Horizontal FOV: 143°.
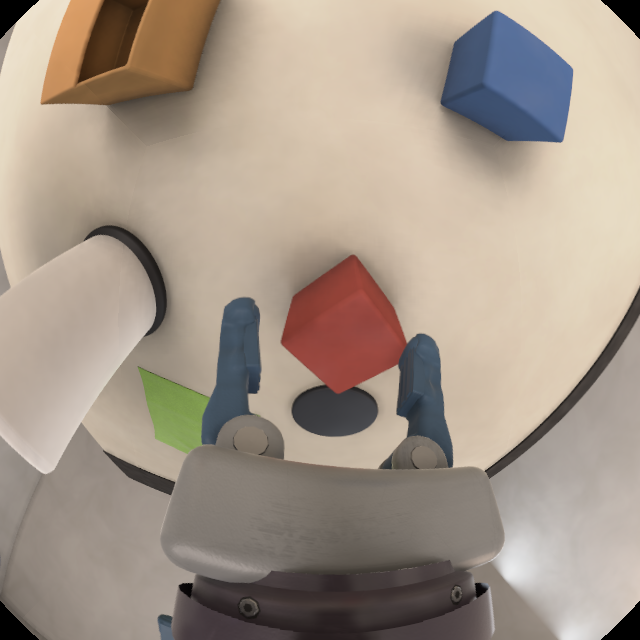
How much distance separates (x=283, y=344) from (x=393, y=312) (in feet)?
0.274

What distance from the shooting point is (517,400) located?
0.274 meters

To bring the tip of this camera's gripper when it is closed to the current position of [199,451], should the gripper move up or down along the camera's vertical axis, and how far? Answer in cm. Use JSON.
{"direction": "down", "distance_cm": 1.9}

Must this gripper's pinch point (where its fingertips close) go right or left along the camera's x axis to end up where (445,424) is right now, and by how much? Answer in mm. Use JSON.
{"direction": "right", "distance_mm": 38}

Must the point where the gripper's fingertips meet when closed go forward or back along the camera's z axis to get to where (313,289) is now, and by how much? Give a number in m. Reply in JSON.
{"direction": "forward", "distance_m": 0.054}

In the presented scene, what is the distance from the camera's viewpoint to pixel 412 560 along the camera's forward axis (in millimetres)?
29

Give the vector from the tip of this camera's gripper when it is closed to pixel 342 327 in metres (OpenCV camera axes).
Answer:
(0.006, -0.003, 0.020)

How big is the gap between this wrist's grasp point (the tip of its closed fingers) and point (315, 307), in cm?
3.4

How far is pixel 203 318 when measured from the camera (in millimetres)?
217

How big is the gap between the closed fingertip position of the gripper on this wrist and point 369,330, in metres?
0.029

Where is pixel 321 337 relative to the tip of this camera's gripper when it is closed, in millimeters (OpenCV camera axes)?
(-6, 3, 24)

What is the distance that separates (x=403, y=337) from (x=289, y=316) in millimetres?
77

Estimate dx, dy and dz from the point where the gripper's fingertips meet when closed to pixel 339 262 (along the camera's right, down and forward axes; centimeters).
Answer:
(0.7, -4.9, 6.1)

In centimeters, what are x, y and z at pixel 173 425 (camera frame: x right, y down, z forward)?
(-23.1, 16.6, 33.5)

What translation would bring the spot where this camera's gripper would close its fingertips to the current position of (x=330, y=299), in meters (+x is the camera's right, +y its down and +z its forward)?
(-0.001, -0.018, 0.023)

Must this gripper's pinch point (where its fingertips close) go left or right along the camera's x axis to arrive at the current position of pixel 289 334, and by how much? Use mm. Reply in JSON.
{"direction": "left", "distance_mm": 25}

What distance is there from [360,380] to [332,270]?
0.079 m

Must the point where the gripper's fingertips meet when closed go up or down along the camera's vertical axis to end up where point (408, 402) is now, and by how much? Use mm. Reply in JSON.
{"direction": "down", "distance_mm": 26}

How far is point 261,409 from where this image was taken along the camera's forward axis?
28.8 cm

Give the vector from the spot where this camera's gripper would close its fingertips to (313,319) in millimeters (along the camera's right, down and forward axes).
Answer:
(-10, -7, 20)
